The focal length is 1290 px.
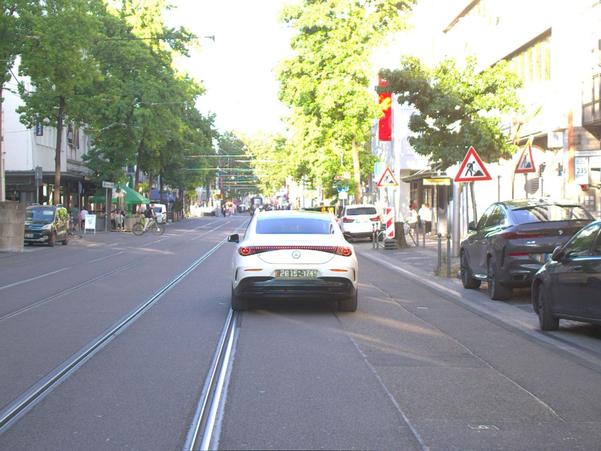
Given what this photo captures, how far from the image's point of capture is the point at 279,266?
1741 cm

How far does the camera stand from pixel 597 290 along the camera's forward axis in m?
14.9

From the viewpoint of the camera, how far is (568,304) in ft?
52.6

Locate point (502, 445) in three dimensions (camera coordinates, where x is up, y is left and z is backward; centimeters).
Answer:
(-140, -129, -828)

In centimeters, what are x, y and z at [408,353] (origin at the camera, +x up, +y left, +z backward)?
(-132, -112, -1339)

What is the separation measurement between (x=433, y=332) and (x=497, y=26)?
1529 inches

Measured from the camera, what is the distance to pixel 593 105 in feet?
119

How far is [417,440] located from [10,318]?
10.1 m

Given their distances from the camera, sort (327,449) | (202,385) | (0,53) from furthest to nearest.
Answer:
(0,53), (202,385), (327,449)

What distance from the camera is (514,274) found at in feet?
69.8

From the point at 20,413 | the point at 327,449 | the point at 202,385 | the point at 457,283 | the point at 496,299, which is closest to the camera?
the point at 327,449

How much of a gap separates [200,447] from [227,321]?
8729 millimetres

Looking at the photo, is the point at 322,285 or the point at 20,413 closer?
the point at 20,413

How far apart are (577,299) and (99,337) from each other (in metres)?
5.74

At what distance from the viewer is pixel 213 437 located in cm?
846

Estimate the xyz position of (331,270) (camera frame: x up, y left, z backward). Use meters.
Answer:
(-0.61, -0.42, -17.44)

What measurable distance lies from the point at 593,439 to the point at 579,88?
28985 millimetres

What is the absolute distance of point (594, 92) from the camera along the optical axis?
3615 cm

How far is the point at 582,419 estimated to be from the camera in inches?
369

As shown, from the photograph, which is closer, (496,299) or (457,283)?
(496,299)

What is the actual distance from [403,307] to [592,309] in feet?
17.0

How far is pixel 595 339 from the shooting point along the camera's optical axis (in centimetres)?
1548

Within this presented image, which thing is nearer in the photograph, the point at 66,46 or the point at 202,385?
the point at 202,385
